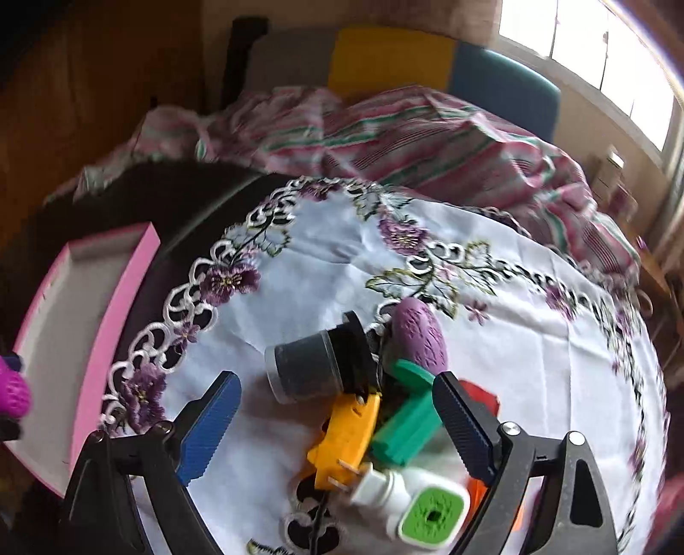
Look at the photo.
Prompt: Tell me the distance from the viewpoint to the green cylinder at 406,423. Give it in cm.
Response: ~14.4 centimetres

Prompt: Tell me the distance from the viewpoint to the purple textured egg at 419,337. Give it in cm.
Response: ~19.1 centimetres

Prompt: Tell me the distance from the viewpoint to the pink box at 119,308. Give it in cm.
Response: ~18.6 centimetres

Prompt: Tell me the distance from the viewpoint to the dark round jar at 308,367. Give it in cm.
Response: ~15.7 centimetres

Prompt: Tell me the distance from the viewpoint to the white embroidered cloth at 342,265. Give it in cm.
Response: ~26.0 centimetres

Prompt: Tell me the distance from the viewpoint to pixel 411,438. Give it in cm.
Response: ~13.8 centimetres

